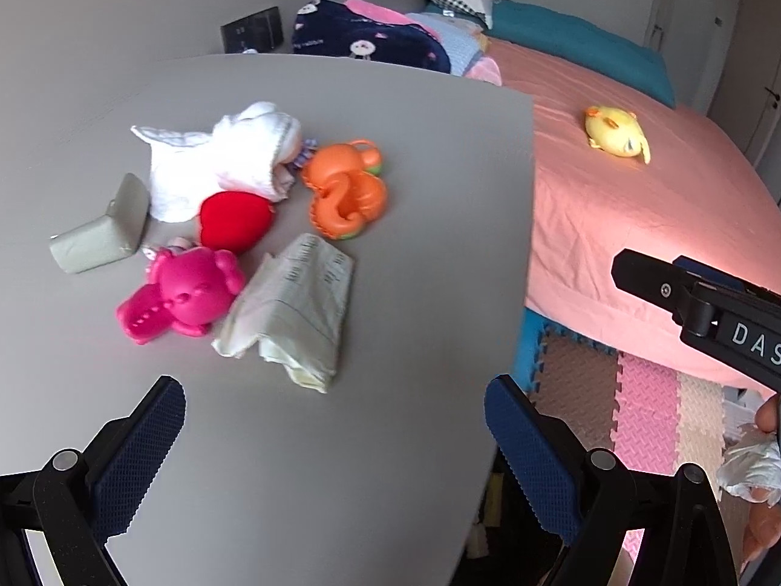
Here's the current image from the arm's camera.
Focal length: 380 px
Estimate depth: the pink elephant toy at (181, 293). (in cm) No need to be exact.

16 cm

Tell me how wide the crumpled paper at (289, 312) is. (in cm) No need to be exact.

5 cm

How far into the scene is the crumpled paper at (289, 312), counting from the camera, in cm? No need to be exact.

16 cm

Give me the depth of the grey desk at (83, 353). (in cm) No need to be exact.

18 cm

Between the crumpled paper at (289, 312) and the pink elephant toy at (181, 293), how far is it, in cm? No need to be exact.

5 cm

